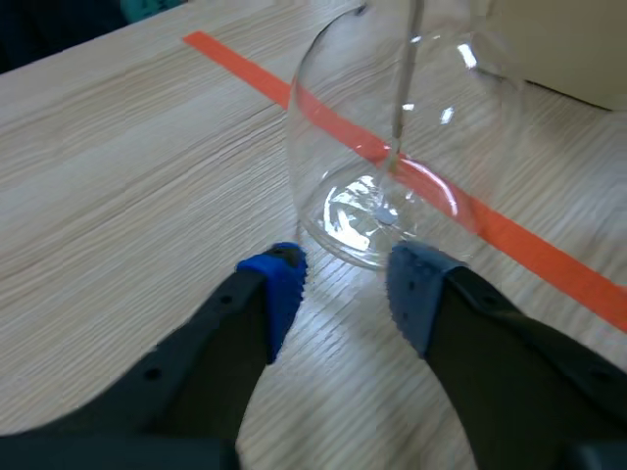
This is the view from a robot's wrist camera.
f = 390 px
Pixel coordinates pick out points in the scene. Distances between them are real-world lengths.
point (573, 88) to point (123, 173) dist ... 28.6 centimeters
point (573, 88) z-depth ... 24.2 centimeters
dist point (308, 235) to point (97, 242) ... 11.1 centimeters
d_depth(point (233, 156), point (276, 237)) ... 3.8 centimeters
3D dist point (233, 156) to point (105, 23) ... 26.5 centimeters
point (105, 23) observed depth ... 37.3 centimeters
point (308, 235) distance from lens ... 19.5 centimeters
